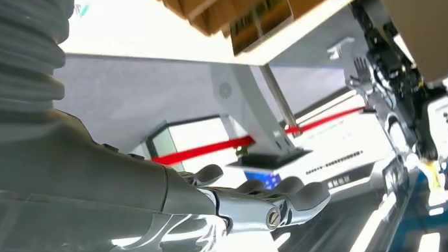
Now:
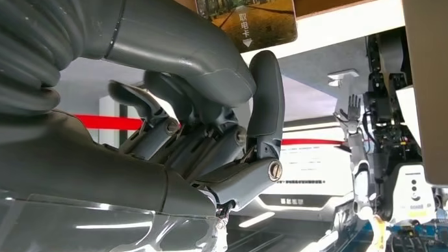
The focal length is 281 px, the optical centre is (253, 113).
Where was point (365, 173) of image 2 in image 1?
[396, 124]
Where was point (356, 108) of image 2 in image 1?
[364, 69]
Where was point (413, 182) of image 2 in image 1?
[445, 114]
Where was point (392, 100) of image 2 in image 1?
[394, 48]
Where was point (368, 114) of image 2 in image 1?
[378, 71]
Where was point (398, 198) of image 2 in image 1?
[437, 135]
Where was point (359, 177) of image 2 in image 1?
[393, 130]
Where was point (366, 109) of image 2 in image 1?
[374, 66]
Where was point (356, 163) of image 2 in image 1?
[384, 118]
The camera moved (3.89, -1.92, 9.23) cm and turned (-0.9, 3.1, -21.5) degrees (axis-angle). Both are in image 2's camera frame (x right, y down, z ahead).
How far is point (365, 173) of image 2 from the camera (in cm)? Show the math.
Match in image 1: (396, 124)
Lens distortion: small
With the camera's turn undone = (396, 124) rotated by (0.9, -3.1, 21.5) degrees = (365, 167)
Disparity in y = 167 - 173 = -6 px, too small to triangulate
Estimated depth ~ 188.3 cm
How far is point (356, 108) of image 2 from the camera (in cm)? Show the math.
Match in image 1: (364, 69)
Lens distortion: small
With the camera's turn undone = (364, 69) rotated by (0.9, -3.1, 21.5) degrees = (356, 106)
Disparity in y = 106 - 108 = -2 px, too small to triangulate
Estimated depth ~ 201.3 cm
